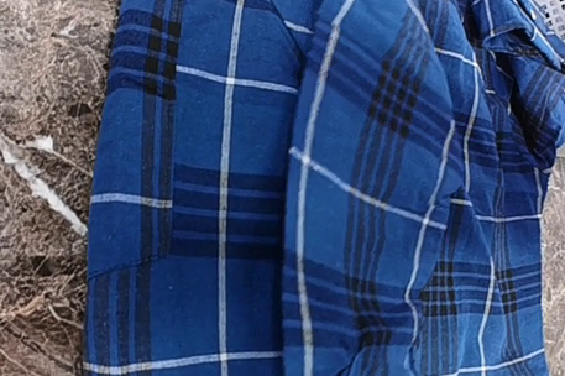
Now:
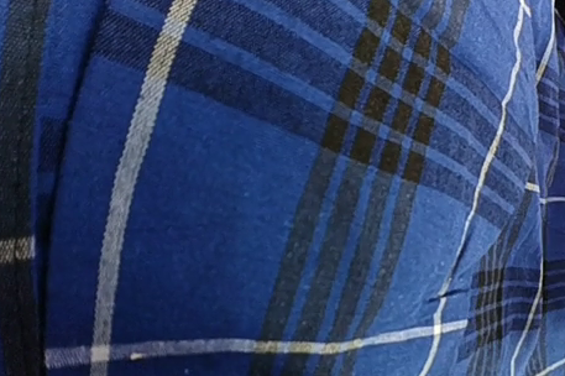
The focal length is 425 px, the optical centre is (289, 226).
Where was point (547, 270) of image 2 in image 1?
[510, 275]
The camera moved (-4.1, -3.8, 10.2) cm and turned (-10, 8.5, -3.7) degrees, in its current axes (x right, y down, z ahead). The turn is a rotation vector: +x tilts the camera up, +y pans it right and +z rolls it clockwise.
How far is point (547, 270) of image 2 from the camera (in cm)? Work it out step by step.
Match in image 1: (510, 275)
Lens distortion: too large to triangulate
Depth by eye: about 26.2 cm
